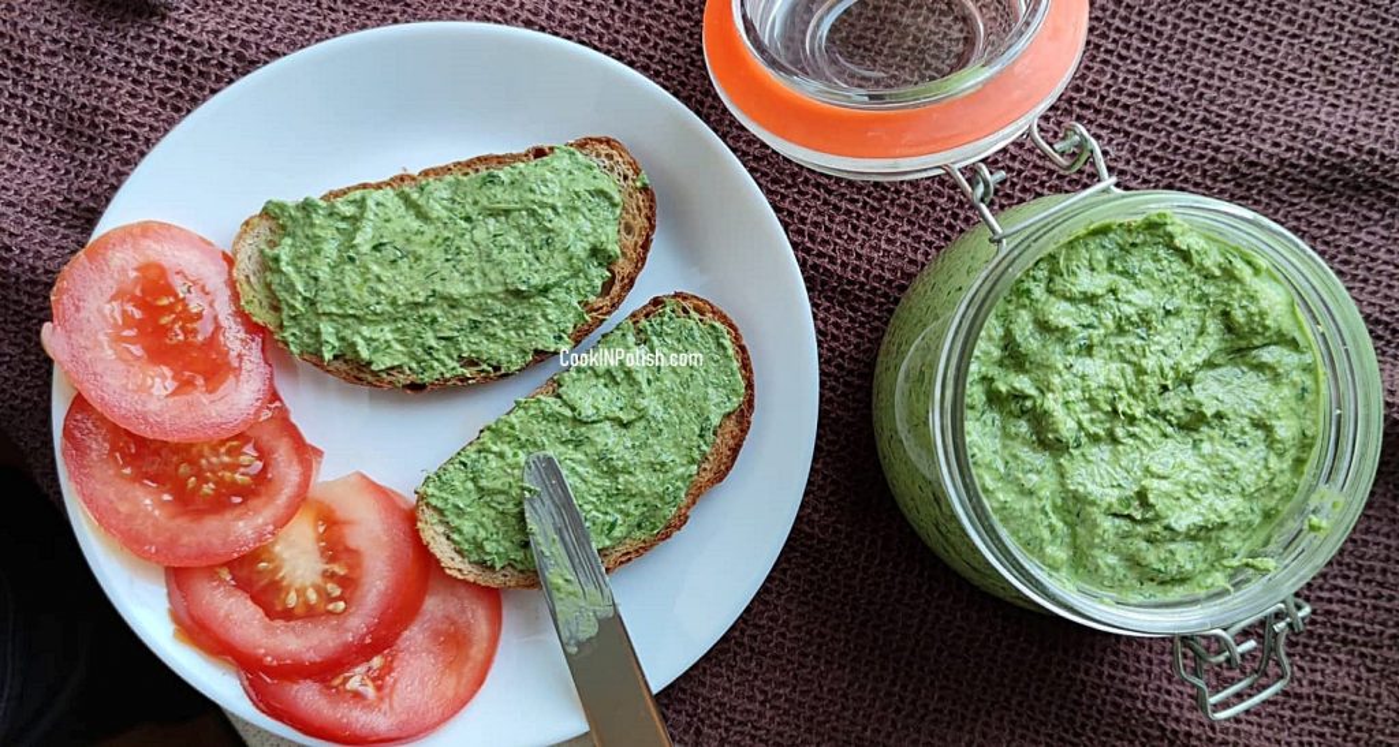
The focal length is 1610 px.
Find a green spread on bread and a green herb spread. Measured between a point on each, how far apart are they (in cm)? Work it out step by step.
Green spread on bread: at (600, 440), depth ≈ 42.9 cm
Green herb spread: at (1145, 407), depth ≈ 38.1 cm
Difference across the image ≈ 13.2 cm
Depth difference = 42.9 − 38.1 = 4.8 cm
Total distance = √(difference across the image² + depth difference²) = √(13.2² + 4.8²) = 14.0 cm
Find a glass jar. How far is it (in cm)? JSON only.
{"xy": [967, 512], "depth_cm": 37.1}
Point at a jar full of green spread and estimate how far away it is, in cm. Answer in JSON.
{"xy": [1133, 415], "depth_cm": 37.9}
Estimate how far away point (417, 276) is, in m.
0.426
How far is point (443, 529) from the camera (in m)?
0.431
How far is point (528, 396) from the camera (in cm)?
44.6
